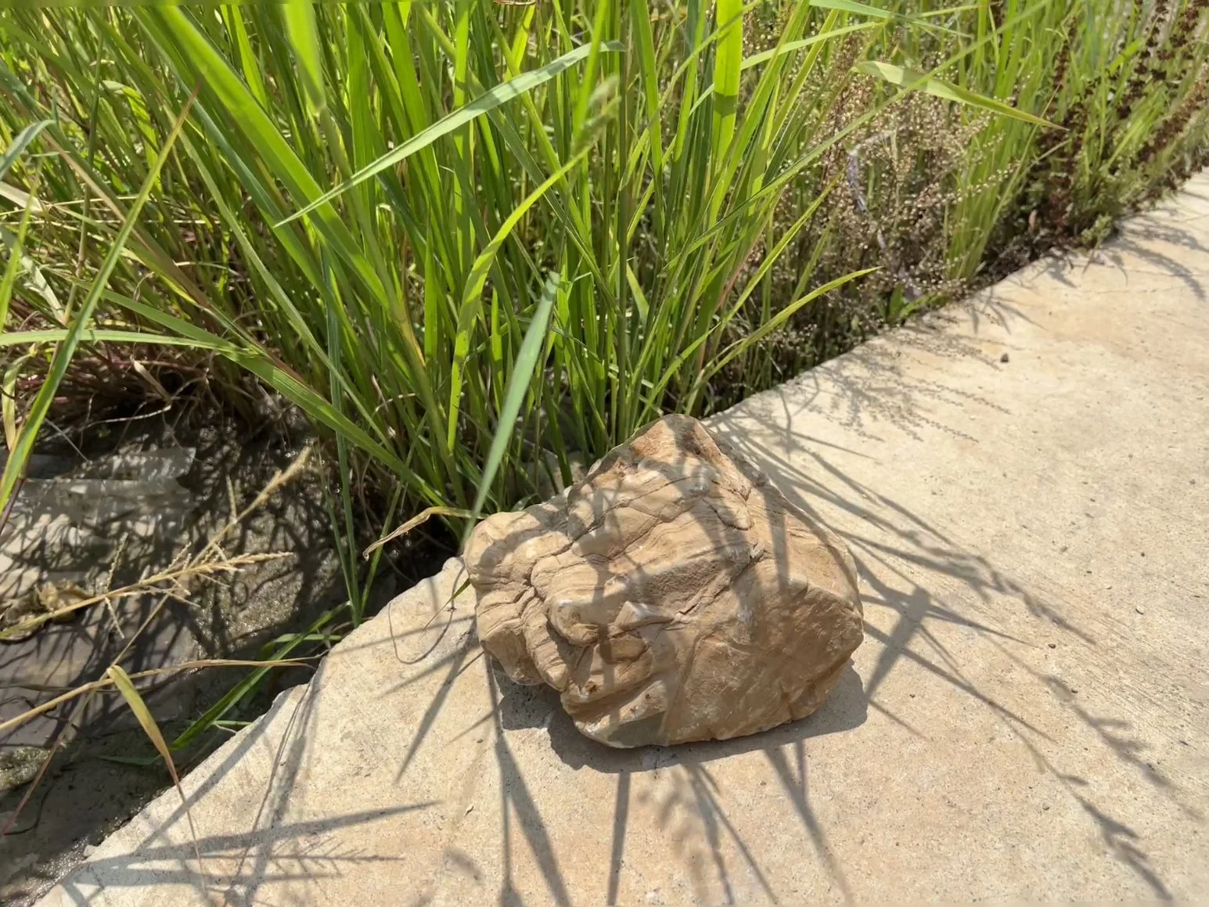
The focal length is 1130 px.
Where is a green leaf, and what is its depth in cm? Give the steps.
Location: (456, 121)
Endpoints: (275, 225), (618, 41)
Apparent span = sqrt((618 - 275)**2 + (225 - 41)**2) = 389 px
True span ~ 18.6 cm
Depth = focal length * true span / apparent span = 1130 * 18.6 / 389 = 54.0 cm
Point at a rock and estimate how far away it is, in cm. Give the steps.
Location: (669, 594)
Endpoints: (469, 569), (861, 619)
Apparent span = sqrt((861 - 469)**2 + (619 - 569)**2) = 395 px
True span ~ 22.1 cm
Depth = focal length * true span / apparent span = 1130 * 22.1 / 395 = 63.2 cm
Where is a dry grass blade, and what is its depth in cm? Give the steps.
Location: (157, 742)
Endpoints: (119, 667), (203, 875)
Apparent span = sqrt((203 - 119)**2 + (875 - 667)**2) = 224 px
True span ~ 10.7 cm
Depth = focal length * true span / apparent span = 1130 * 10.7 / 224 = 54.0 cm
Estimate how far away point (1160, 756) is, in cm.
64.0
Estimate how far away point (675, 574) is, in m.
0.616
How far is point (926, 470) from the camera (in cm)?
85.7
